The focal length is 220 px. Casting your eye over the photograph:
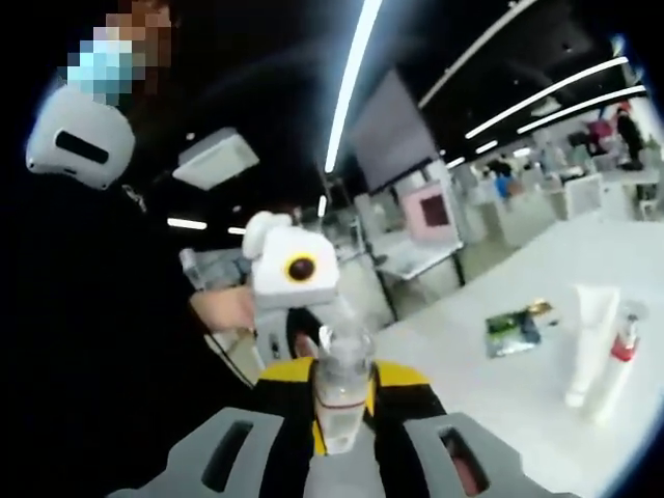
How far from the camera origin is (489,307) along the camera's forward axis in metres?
0.493

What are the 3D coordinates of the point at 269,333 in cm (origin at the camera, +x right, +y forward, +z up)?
(-6.2, 16.6, -6.1)

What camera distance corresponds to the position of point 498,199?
8.183ft

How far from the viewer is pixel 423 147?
578mm

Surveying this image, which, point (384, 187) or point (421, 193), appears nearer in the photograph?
point (421, 193)

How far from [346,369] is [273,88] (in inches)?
103.78

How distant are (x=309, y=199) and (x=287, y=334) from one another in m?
4.309

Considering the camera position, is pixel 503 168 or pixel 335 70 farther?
pixel 503 168

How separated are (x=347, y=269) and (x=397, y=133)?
4.606ft

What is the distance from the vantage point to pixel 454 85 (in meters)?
2.337

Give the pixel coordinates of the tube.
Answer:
(589, 342)

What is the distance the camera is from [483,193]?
2728 mm

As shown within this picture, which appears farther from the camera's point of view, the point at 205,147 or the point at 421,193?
the point at 205,147

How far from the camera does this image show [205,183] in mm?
2312

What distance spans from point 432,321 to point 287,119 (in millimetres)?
2882

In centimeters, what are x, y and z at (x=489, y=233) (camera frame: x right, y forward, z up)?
(228.5, 295.1, 40.7)

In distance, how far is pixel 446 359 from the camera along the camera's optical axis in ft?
1.296

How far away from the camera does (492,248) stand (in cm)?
279.5
